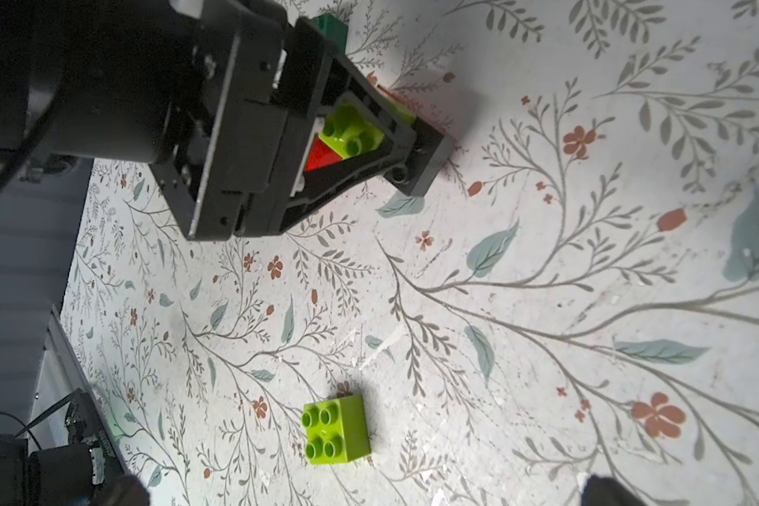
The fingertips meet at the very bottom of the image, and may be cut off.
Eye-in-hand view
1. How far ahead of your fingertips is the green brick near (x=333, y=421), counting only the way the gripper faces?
4.8 inches.
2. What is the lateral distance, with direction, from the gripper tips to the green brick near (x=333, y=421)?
Left: 0.9 inches.
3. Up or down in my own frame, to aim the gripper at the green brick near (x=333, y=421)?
Down.
